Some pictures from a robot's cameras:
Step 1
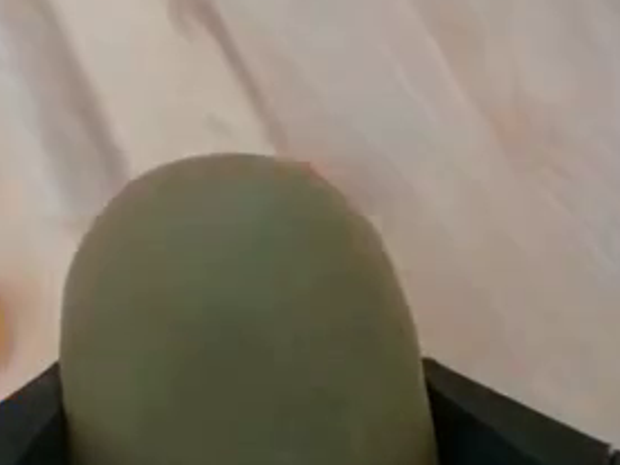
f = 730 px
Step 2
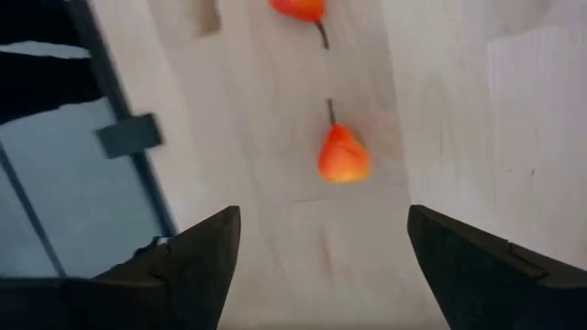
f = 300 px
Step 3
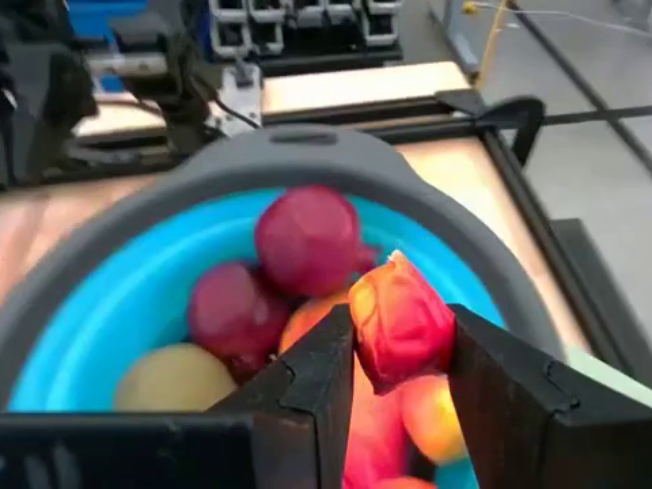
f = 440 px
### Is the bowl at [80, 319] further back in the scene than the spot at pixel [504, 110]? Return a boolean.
false

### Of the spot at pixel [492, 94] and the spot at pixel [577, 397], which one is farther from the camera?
spot at pixel [492, 94]

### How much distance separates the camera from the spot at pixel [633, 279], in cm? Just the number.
139.6

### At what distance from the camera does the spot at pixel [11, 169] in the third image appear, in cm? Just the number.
24.4

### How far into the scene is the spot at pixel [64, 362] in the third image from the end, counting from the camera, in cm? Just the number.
8.4

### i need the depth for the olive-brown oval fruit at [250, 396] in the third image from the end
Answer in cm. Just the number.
7.7

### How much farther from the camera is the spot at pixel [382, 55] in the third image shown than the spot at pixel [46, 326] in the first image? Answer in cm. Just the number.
188.9

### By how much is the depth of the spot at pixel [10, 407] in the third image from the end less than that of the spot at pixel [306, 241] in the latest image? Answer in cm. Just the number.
9.4

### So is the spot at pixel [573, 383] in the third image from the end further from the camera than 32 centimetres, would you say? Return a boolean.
false

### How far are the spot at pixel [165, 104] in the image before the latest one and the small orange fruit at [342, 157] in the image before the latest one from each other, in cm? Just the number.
13.2

